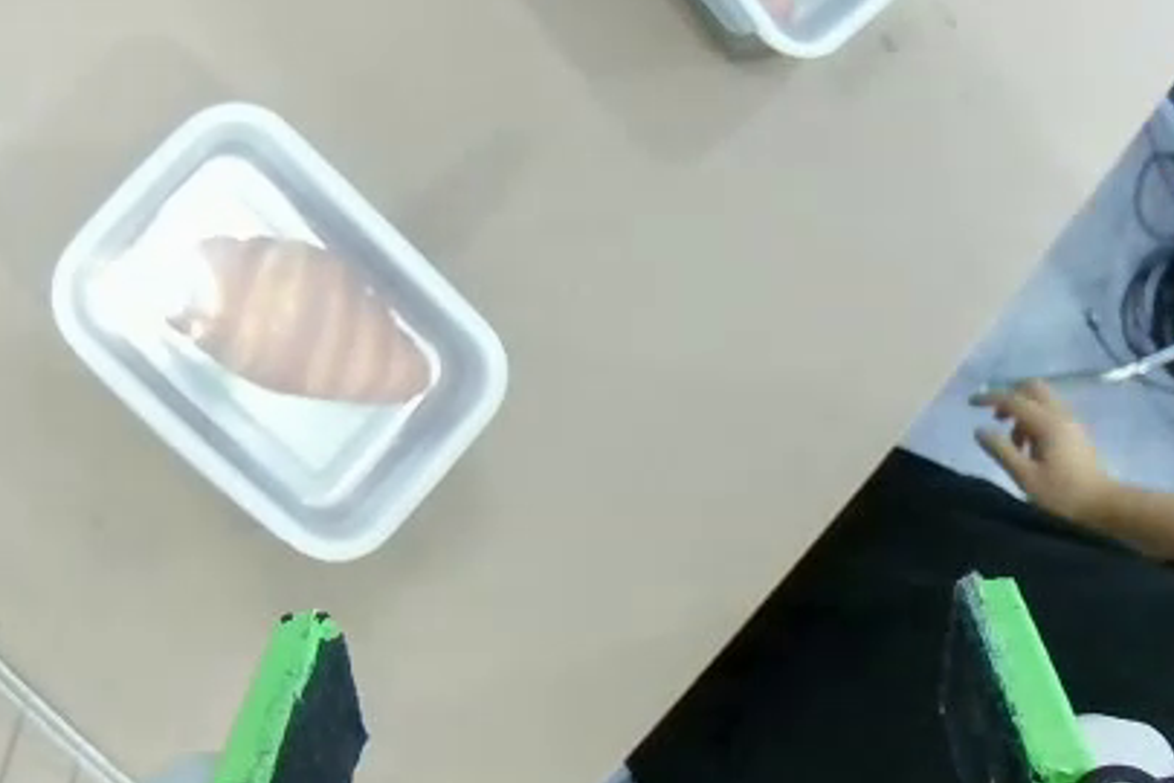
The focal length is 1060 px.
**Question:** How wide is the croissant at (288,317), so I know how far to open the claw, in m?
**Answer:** Close to 0.066m.

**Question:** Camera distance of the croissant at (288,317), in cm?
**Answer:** Looks like 45.1cm.

